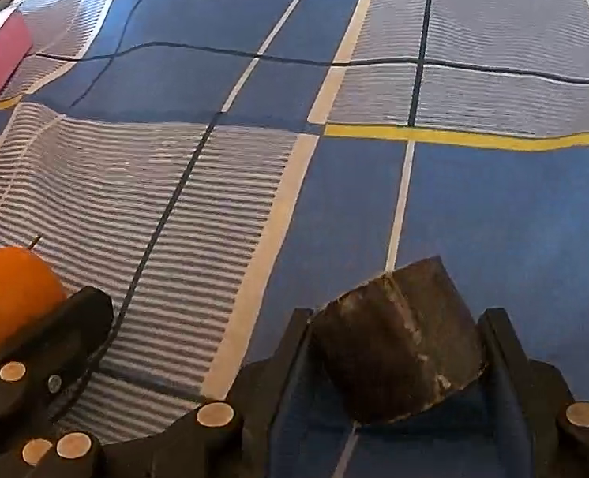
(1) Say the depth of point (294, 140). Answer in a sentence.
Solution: From the viewpoint of this photo, point (294, 140) is 18.3 cm away.
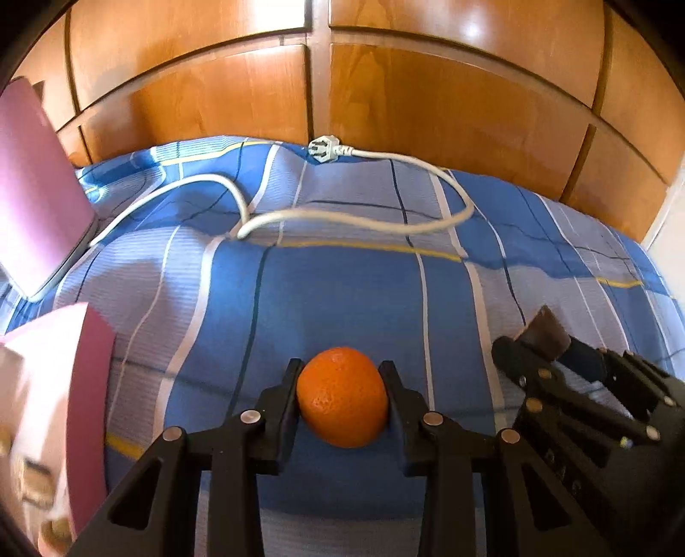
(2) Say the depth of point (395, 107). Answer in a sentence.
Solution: From the viewpoint of this photo, point (395, 107) is 23.2 cm away.
